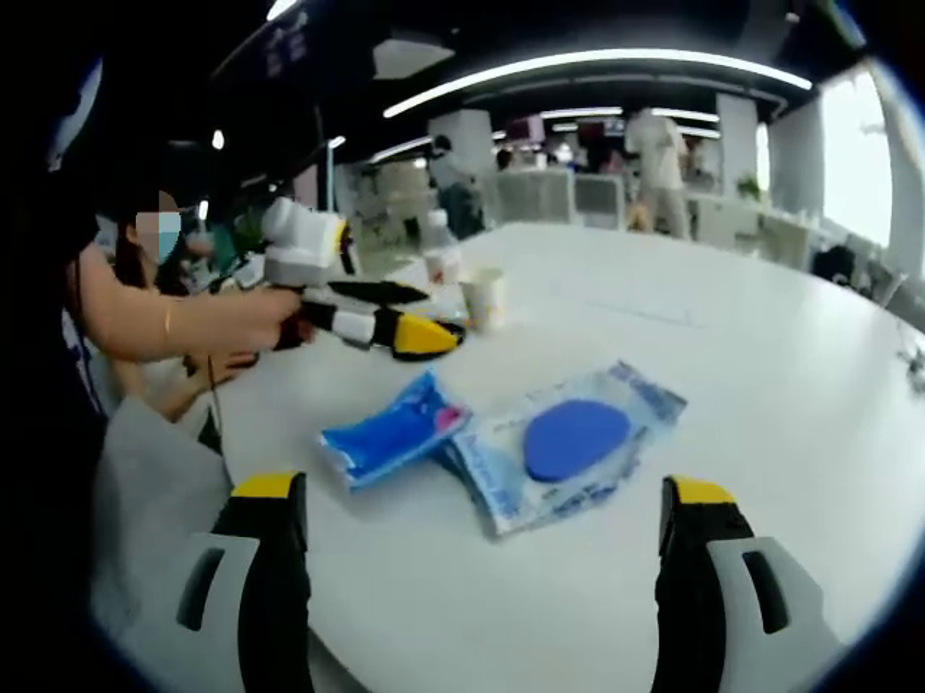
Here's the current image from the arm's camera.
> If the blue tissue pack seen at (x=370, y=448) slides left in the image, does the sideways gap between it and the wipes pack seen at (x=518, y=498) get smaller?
no
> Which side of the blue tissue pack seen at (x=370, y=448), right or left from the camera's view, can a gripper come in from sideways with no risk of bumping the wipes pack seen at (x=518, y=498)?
left
